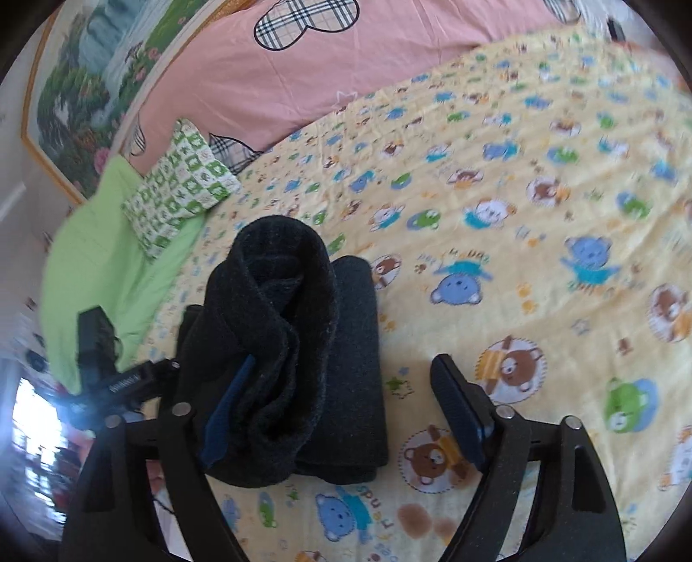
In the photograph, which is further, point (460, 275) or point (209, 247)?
point (209, 247)

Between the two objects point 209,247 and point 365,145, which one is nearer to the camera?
point 365,145

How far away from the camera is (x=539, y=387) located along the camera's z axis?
8.0 cm

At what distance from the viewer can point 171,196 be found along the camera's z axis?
0.52m

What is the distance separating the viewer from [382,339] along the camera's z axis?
146 mm

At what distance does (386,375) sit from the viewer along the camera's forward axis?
131 mm

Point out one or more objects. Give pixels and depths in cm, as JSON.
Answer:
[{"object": "green-and-white checked pillow", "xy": [177, 190], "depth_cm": 51.1}]

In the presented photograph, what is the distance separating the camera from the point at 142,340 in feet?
1.58

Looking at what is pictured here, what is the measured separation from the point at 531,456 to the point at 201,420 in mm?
104

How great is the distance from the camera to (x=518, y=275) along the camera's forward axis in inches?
4.51

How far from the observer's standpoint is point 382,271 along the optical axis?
0.592 feet

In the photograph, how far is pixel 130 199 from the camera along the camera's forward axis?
1.831 ft

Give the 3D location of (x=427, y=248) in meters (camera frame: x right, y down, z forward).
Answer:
(0.054, -0.024, 0.166)

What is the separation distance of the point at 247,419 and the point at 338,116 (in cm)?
50.3

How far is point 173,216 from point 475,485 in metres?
0.70

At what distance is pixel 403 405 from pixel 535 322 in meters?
0.07

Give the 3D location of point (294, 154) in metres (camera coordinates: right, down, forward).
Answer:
(-0.093, -0.247, 0.455)

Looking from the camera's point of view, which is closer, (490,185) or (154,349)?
(490,185)
